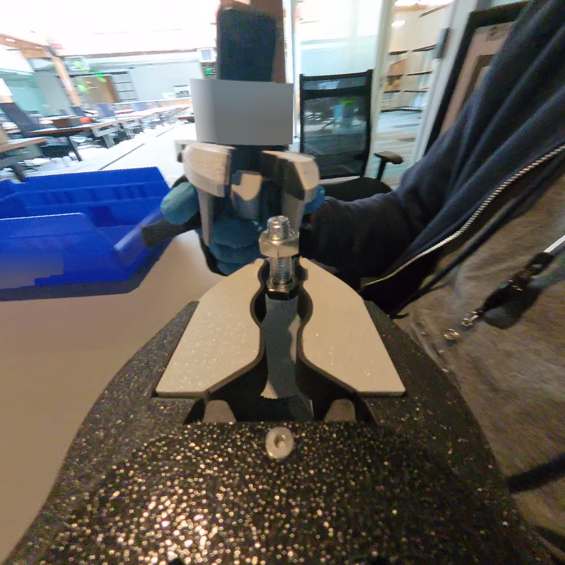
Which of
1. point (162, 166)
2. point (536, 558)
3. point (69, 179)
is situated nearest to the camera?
point (536, 558)

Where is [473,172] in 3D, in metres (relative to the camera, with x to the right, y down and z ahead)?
(0.200, -0.114, 0.248)

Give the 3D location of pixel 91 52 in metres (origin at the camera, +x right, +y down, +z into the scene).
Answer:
(-3.754, -4.524, 4.663)

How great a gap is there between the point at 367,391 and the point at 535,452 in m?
0.183

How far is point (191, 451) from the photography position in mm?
47

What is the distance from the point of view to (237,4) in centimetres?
15.6

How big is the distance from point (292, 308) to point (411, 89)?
674.8cm

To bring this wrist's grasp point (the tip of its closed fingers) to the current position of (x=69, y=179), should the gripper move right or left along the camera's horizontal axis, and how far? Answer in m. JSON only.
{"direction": "left", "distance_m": 0.383}

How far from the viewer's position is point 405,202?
331 mm

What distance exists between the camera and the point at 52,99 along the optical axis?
478.6 cm

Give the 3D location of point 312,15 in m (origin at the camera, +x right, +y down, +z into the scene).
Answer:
(0.437, -3.874, 3.435)

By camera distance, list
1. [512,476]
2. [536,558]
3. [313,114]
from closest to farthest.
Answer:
[536,558]
[512,476]
[313,114]

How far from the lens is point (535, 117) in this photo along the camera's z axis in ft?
0.617

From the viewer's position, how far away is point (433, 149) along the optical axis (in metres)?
0.310

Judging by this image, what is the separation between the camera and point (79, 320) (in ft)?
0.907

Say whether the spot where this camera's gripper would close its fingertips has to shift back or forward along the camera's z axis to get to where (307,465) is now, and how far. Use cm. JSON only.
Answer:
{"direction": "back", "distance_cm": 9.7}

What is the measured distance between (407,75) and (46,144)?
6.368 meters

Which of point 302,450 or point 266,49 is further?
point 266,49

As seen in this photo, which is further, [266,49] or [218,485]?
[266,49]

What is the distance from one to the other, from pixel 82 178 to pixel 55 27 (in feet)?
23.142

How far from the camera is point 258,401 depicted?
0.626ft

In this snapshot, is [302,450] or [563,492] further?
[563,492]

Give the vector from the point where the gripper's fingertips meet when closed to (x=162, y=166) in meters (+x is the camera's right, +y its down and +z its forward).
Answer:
(-0.454, -0.430, 0.758)

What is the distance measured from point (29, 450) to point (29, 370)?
0.089m

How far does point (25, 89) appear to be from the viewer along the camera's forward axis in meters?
4.505

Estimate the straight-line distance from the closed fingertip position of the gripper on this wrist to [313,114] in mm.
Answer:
1617

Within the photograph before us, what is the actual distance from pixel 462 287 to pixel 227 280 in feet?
0.718
